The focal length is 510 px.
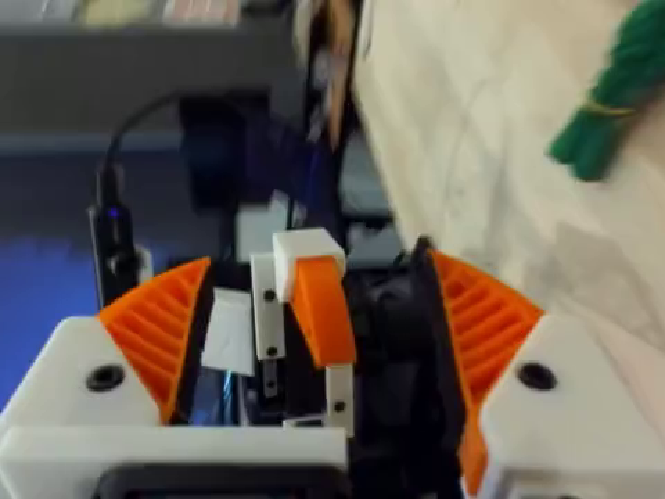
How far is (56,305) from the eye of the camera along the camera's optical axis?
230.0 cm

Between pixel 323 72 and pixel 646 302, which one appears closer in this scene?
pixel 646 302

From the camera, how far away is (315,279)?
0.25 m

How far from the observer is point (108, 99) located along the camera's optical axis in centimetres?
259.3

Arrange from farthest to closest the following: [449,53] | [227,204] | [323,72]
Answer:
[227,204]
[323,72]
[449,53]

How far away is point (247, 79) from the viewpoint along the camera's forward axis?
2.72m

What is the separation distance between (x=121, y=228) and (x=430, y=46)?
1.192 feet

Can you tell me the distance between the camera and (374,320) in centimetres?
46.2

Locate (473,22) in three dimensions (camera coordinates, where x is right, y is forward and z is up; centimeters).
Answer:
(11.9, 43.6, 19.3)

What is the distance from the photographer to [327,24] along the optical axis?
4.914 ft

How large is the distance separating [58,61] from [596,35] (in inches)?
111.07

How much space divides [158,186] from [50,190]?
1.762 feet

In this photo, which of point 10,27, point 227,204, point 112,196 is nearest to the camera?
point 112,196

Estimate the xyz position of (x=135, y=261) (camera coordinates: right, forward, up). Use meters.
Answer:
(-0.149, 0.374, -0.009)

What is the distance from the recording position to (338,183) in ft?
3.20

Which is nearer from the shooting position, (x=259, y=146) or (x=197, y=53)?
(x=259, y=146)

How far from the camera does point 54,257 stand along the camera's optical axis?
7.841 feet

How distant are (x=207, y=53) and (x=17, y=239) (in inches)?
53.11

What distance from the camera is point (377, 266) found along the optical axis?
8.808 ft

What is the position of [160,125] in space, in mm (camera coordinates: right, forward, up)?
(-981, 2822, 706)

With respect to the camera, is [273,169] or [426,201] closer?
[426,201]

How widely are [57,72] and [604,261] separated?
112.47 inches

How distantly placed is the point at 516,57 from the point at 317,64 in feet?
4.49
